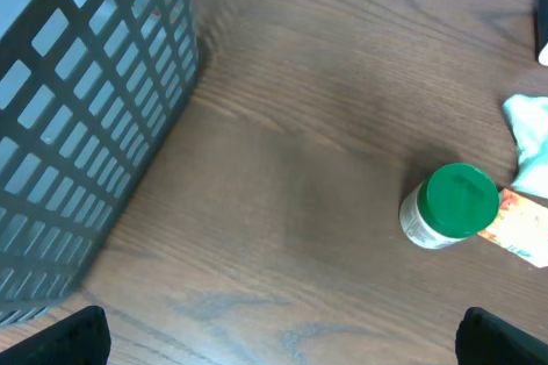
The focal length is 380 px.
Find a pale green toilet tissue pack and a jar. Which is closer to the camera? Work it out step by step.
Pale green toilet tissue pack: pixel (541, 115), depth ≈ 44.1 cm
Jar: pixel (448, 208), depth ≈ 33.1 cm
Compare the depths: 33.1 < 44.1
Closer to the camera: jar
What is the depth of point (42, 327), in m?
0.376
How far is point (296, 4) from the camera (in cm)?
49.7
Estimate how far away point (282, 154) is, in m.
0.433
